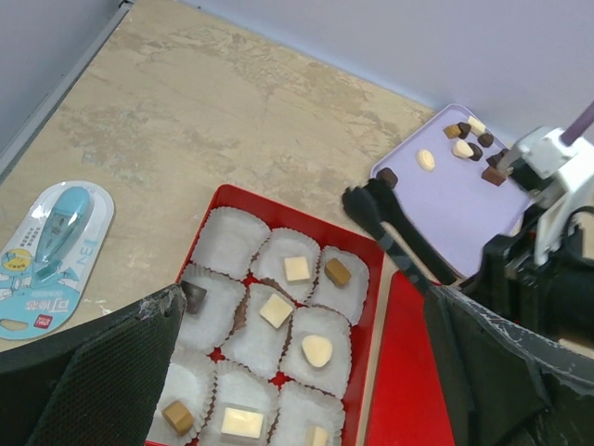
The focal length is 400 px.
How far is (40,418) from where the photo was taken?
0.08m

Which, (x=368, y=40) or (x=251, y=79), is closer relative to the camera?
(x=251, y=79)

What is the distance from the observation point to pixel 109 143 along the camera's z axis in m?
0.48

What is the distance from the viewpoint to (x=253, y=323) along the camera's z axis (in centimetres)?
41.8

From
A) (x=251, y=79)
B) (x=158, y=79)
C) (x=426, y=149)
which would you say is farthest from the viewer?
(x=426, y=149)

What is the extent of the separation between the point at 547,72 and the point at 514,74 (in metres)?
0.05

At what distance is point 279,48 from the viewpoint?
2.137ft

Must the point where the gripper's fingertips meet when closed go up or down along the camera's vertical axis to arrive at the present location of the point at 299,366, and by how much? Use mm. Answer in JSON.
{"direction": "down", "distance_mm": 120}

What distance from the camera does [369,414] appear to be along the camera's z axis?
0.41 meters

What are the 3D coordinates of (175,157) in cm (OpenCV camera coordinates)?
(-14.5, -7.9, 49.8)

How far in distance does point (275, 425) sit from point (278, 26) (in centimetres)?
58.3

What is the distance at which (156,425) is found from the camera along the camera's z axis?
0.35 meters

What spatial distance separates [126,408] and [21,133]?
0.47 metres

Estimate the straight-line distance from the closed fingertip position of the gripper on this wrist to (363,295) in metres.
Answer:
0.33

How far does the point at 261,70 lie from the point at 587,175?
50.5 centimetres

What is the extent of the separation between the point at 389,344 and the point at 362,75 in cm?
45.6

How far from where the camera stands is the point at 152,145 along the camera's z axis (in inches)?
19.51

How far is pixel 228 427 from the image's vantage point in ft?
1.18

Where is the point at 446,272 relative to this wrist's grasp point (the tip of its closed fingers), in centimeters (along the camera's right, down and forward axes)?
(12.6, 1.7, 19.2)

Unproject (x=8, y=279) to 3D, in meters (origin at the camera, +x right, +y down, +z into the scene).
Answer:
(-0.260, 0.051, 0.383)

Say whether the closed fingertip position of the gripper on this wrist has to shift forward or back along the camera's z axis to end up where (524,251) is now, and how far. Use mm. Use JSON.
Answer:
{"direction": "forward", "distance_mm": 89}

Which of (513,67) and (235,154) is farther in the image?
(513,67)

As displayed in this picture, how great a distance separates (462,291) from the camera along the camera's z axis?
0.29 metres

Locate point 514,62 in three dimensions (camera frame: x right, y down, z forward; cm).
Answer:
(35.4, -26.1, 61.8)

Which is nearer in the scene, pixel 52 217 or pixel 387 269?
pixel 52 217

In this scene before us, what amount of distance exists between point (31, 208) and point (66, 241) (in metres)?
0.05

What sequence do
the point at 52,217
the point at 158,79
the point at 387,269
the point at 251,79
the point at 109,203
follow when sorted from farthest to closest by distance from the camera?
the point at 251,79
the point at 158,79
the point at 387,269
the point at 109,203
the point at 52,217
